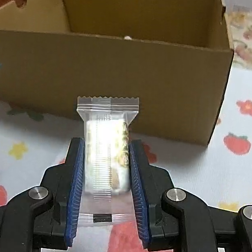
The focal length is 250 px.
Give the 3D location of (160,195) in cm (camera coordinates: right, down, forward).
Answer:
(1.2, 2.5, 8.6)

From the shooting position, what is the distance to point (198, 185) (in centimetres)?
24.2

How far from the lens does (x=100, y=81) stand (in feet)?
0.821

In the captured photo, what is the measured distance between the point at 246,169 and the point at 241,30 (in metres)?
1.048

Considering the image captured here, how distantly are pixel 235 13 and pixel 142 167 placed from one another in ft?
4.395

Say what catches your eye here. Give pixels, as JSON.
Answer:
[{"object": "clear-wrapped snack", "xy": [106, 149]}]

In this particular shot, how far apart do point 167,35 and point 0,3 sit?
965 millimetres

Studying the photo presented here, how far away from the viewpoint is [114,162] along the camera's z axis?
117 mm

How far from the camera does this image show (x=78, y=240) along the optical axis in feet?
0.671

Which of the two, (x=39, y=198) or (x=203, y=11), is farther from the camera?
(x=203, y=11)

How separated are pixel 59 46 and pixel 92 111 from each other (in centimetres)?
13.6

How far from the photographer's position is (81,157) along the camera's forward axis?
0.110 m

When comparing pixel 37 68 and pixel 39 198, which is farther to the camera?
pixel 37 68

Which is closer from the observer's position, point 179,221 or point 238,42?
point 179,221

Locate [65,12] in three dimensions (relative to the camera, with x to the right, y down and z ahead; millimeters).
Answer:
(-117, -218, 444)

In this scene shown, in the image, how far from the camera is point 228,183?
0.242 metres

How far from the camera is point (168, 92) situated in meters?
0.237

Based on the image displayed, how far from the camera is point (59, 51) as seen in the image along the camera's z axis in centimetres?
23.4
